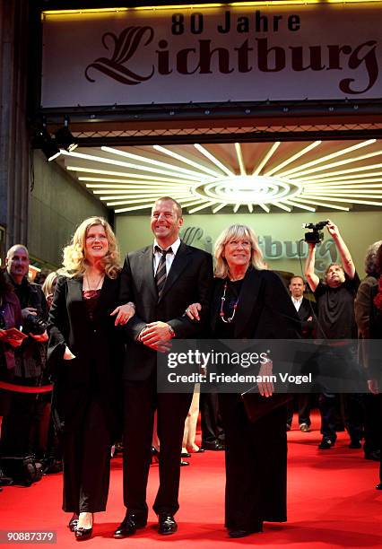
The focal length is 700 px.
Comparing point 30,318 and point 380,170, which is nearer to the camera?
point 30,318

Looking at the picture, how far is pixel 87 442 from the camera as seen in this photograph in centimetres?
333

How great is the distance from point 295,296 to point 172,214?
426 centimetres

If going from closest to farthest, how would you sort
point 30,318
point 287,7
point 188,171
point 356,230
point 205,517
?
point 205,517 < point 30,318 < point 287,7 < point 188,171 < point 356,230

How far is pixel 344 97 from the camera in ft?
26.1

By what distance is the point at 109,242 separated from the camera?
3.58 metres

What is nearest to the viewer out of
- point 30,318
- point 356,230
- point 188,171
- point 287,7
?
point 30,318

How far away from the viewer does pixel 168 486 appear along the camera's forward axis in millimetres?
3301

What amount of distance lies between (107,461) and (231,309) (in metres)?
0.94

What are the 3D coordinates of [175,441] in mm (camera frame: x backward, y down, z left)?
(-3340, 794, 74)

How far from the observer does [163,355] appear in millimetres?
3359

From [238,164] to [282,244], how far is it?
177 inches

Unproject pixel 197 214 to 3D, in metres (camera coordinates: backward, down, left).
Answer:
(-14.44, -1.22, -0.14)

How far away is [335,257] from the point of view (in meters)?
13.9

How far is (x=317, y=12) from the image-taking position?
8102 mm

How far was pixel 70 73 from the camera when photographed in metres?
8.28

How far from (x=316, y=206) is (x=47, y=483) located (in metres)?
10.5

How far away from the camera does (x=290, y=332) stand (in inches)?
132

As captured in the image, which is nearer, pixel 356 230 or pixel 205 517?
pixel 205 517

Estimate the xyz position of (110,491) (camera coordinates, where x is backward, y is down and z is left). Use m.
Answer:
(-4.34, 1.34, 0.49)

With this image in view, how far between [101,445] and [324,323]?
11.5 ft

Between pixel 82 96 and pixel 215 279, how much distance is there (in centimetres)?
534

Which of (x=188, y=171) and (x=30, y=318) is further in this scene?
(x=188, y=171)
